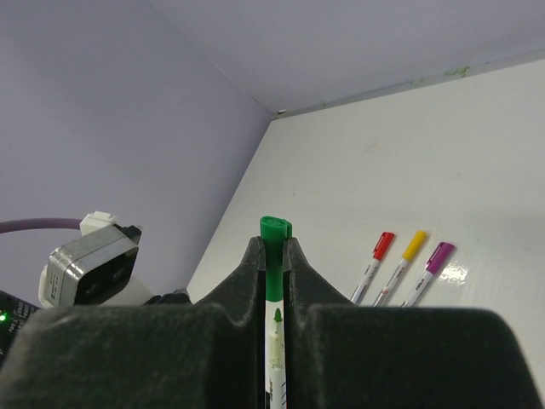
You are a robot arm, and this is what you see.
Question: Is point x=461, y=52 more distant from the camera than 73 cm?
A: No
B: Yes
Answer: A

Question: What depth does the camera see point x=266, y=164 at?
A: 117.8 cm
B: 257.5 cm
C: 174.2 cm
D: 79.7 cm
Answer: D

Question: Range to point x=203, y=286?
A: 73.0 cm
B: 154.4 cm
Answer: A

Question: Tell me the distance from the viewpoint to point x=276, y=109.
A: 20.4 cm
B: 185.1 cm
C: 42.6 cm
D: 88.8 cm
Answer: D

